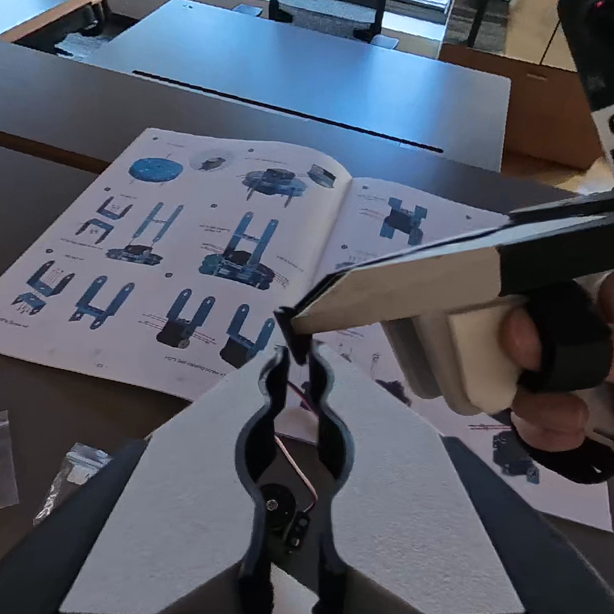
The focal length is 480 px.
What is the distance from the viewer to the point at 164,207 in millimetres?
404

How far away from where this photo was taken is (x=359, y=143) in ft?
1.719

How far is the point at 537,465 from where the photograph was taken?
10.77 inches

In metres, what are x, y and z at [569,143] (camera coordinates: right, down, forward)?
(1.360, -0.793, 2.689)

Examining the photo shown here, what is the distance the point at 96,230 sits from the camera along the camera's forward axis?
38.1 centimetres

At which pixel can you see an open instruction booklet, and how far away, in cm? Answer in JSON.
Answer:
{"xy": [164, 254], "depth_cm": 36.1}

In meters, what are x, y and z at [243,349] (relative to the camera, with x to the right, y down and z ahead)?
(-0.041, 0.031, 0.302)

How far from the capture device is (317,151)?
0.468 m

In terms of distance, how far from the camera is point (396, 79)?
165.6 centimetres

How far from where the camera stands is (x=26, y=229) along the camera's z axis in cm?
37.5

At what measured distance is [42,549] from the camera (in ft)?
0.221
